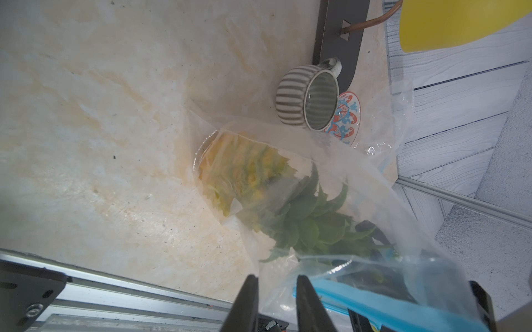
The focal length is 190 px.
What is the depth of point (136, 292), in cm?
28.9
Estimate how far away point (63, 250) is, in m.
0.22
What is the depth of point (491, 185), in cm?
61.9
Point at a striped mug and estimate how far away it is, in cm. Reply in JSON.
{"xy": [300, 97], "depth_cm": 27.4}
